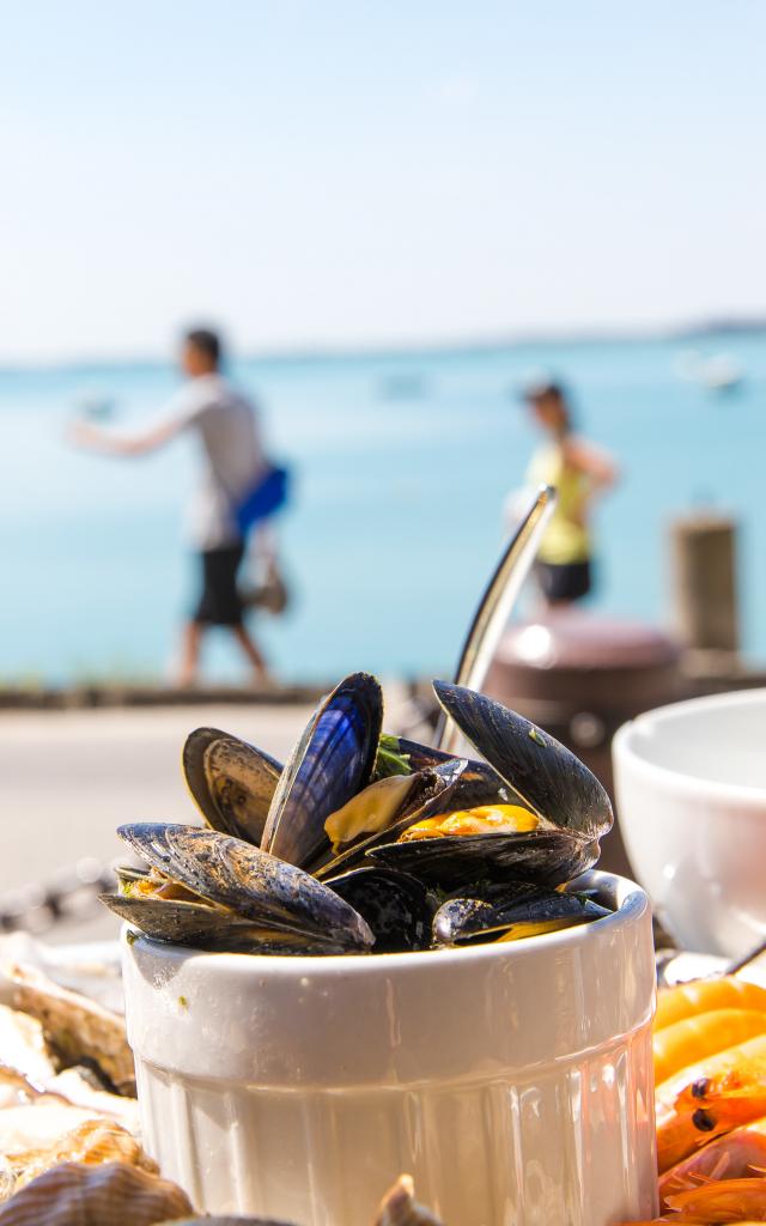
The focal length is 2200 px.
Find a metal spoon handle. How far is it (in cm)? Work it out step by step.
Position in the image: (498, 606)
Edge pixels: (439, 748), (549, 486)
Size in the image = sqrt((549 - 439)**2 + (748 - 486)**2) = 284 px
Physical size ~ 6.3 cm
Depth = focal length * physical size / size in the image = 2200 * 6.3 / 284 = 48.8 cm
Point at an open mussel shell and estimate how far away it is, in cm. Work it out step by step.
Position in the image: (248, 881)
Edge pixels: (120, 827), (372, 938)
Size in the image = sqrt((372 - 120)**2 + (938 - 827)**2) = 275 px
Physical size ~ 4.8 cm
Depth = focal length * physical size / size in the image = 2200 * 4.8 / 275 = 38.4 cm
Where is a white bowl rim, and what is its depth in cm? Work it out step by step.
Position in the image: (413, 958)
Edge pixels: (122, 939), (642, 917)
Size in the image = sqrt((642 - 122)**2 + (939 - 917)**2) = 520 px
Physical size ~ 8.9 cm
Depth = focal length * physical size / size in the image = 2200 * 8.9 / 520 = 37.7 cm
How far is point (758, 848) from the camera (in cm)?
49.9
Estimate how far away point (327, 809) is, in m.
0.400
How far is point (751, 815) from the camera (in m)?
0.496
